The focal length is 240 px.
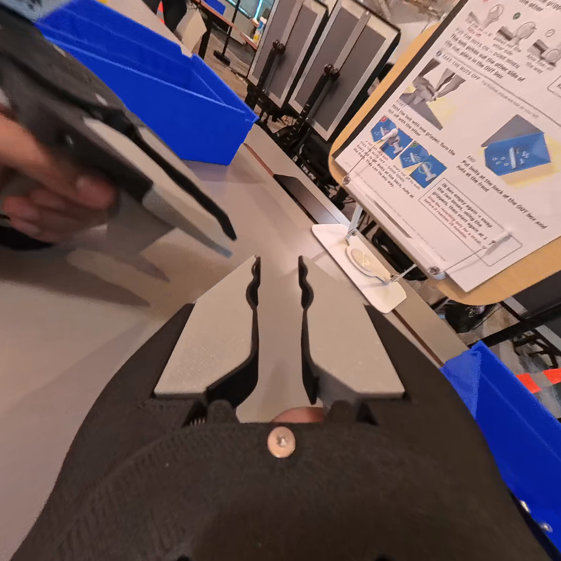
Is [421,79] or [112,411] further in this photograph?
[421,79]

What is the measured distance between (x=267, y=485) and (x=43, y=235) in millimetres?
208

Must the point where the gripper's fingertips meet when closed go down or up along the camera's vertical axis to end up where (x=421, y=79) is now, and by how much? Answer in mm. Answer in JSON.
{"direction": "up", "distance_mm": 264}

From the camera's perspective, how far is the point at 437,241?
32.9 centimetres

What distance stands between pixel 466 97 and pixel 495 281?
0.783 feet

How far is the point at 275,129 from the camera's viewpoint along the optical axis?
3506 millimetres

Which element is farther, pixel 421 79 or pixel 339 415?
pixel 421 79

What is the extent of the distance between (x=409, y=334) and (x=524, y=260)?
0.648 ft

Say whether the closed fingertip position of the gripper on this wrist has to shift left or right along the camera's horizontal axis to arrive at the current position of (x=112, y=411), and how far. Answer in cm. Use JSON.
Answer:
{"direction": "left", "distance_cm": 4.2}

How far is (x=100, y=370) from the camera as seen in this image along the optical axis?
16.7 cm

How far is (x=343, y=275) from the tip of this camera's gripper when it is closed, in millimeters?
305

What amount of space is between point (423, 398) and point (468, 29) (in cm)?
45.6

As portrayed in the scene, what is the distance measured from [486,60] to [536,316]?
0.581m

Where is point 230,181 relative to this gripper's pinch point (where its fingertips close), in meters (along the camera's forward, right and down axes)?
(0.281, -0.092, -0.168)

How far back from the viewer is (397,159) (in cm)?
35.0

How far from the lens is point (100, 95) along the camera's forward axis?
14.3cm

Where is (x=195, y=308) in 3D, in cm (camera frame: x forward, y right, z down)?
(9.1, -3.3, 1.1)

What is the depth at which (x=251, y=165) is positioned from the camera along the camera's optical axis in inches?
20.84

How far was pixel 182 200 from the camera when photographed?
143mm

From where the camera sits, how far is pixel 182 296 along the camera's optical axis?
23.6 cm

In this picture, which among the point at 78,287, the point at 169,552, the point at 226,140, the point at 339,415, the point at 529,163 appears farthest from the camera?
the point at 226,140

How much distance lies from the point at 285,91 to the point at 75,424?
1.146 m

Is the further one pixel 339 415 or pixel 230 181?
pixel 230 181

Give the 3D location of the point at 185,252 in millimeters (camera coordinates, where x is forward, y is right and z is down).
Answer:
(274, -110, -33)

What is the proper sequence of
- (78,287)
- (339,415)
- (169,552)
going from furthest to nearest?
(78,287) > (339,415) > (169,552)

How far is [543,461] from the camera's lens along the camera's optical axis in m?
0.279

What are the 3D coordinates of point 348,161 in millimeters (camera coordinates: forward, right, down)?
(385, 111, -194)
